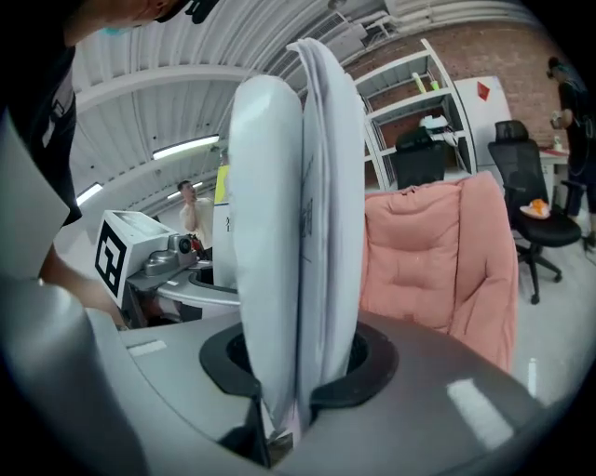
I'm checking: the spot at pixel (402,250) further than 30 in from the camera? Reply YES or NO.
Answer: NO
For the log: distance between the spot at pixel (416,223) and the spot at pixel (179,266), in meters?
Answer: 0.611 m
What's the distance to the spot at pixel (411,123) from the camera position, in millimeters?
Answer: 1242 mm
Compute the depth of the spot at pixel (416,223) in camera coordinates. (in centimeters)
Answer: 40.6 cm
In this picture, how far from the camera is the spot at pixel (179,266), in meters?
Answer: 0.130 m
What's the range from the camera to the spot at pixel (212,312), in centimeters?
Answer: 9.3 cm
